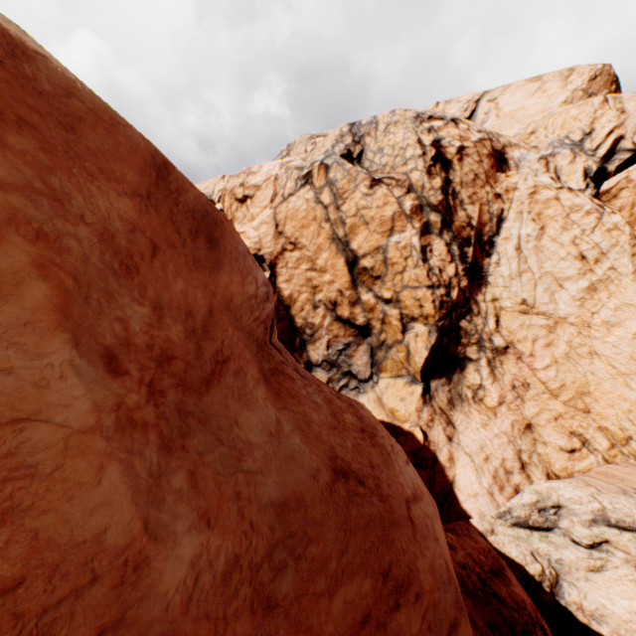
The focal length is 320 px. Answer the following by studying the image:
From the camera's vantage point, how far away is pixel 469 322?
18.8 meters

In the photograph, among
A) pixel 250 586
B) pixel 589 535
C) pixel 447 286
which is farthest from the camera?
pixel 447 286

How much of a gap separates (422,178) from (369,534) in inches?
788

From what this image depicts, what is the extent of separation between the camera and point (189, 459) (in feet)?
6.30

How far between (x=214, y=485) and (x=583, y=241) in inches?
996

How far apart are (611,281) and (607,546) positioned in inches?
567

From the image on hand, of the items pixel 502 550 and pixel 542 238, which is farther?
pixel 542 238

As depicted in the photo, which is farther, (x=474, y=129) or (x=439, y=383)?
(x=474, y=129)

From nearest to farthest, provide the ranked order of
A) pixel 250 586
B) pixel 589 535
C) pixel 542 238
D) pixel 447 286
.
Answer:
1. pixel 250 586
2. pixel 589 535
3. pixel 447 286
4. pixel 542 238

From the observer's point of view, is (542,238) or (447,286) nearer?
(447,286)

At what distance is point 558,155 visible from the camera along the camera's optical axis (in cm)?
2308

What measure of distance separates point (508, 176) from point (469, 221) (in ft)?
16.3

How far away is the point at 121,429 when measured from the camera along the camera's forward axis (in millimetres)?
1469

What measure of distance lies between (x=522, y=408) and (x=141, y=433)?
20495 millimetres

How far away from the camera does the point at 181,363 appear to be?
2254 mm

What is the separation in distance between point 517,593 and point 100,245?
14.2 meters

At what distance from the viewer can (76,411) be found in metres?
1.27

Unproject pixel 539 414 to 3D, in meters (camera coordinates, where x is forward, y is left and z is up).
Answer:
(17.23, -11.98, -5.25)

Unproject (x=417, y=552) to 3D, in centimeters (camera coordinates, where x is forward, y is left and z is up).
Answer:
(319, -100, -234)

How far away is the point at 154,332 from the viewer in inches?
77.9

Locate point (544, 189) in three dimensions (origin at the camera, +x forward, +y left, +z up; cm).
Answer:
(2072, -1473, 838)

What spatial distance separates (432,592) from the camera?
9.86 feet

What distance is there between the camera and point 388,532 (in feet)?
9.65
